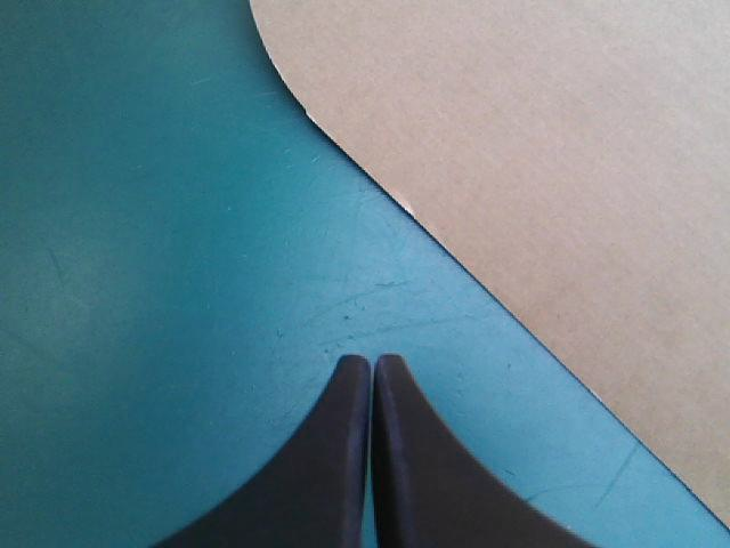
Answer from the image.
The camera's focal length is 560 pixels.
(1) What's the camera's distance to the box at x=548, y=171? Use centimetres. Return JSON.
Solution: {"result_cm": 23.5}
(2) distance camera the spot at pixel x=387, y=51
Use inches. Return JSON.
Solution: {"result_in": 9.9}
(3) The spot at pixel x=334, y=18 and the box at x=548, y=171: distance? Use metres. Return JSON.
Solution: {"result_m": 0.118}
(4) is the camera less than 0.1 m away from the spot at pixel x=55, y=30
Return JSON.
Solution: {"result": false}
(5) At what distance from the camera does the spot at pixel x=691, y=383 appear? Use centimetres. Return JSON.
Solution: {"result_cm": 21.2}
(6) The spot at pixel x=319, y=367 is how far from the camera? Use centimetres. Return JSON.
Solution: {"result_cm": 22.6}
